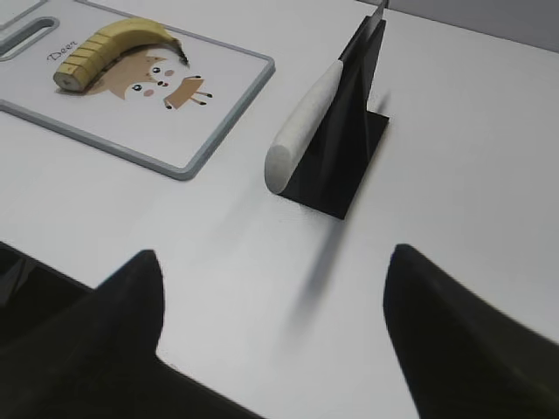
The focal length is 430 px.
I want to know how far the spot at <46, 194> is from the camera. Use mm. 420mm
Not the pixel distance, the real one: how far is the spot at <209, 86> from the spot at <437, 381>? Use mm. 472mm
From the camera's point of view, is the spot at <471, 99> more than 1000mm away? no
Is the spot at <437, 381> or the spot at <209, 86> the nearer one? the spot at <437, 381>
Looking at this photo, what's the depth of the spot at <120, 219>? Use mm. 405mm
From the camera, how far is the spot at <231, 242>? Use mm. 393mm
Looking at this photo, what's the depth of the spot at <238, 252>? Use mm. 387mm
